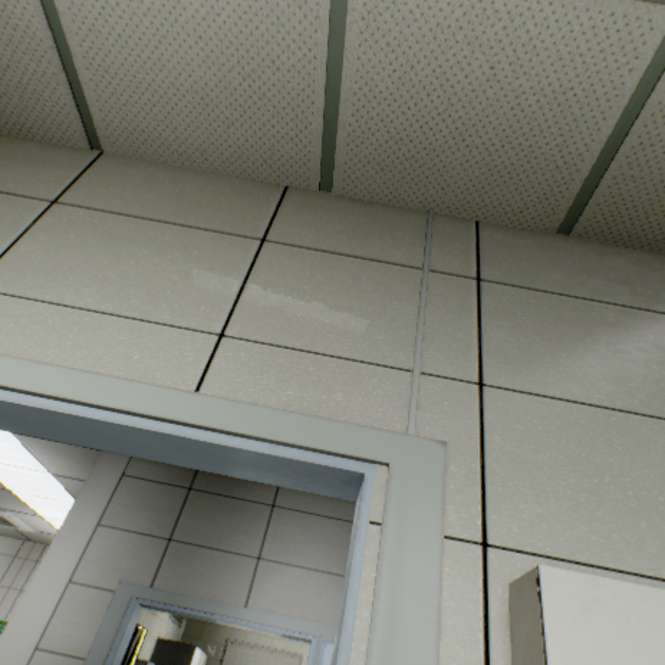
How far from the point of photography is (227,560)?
3896 millimetres

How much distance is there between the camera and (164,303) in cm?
151

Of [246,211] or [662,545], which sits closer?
[662,545]

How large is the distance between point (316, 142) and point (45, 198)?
1.06m

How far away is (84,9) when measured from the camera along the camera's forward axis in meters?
1.68

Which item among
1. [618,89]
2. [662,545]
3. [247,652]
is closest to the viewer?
[662,545]

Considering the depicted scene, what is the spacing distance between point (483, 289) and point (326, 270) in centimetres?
57

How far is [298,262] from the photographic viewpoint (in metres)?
1.70

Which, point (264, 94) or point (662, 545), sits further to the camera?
point (264, 94)

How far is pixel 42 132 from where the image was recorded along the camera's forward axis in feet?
6.76

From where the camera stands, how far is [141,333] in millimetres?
1421

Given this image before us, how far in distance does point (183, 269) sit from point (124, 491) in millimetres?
3448

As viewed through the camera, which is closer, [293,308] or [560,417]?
[560,417]

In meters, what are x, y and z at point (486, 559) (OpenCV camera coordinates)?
(0.37, 0.54, 1.04)

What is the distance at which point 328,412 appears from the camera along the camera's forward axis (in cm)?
128

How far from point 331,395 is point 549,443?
2.08 feet

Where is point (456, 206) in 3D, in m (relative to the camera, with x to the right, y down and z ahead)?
(0.51, -0.51, 1.94)

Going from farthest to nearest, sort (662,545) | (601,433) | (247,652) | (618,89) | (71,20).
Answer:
1. (247,652)
2. (71,20)
3. (618,89)
4. (601,433)
5. (662,545)

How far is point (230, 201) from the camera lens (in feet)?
6.28

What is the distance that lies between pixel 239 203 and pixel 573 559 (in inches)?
65.6

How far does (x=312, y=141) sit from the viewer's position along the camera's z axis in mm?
1860

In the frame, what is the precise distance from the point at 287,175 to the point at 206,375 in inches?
40.4

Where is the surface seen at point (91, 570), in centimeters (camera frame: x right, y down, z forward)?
(-204, 203, 377)
